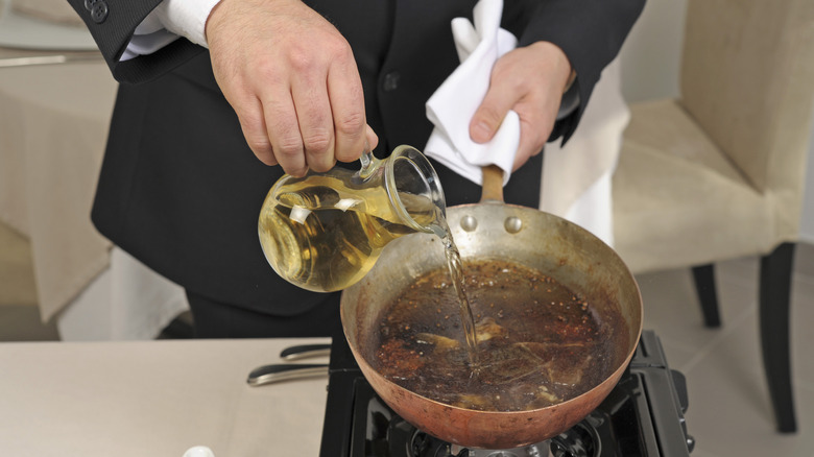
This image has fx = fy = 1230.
[request] Give me the width of the chair leg at (776, 331), please. Use cm. Round it. Tell me briefly.
[reply] It measures about 4 cm.
[request] Give me the width of the copper pan, please. Use cm. Round it. Tell me briefly.
[reply] It measures about 25 cm.
[request] Tell me the distance from the camera to the copper pan. Use cm. Round it. Tell me briefly.
[reply] Roughly 117 cm from the viewpoint.
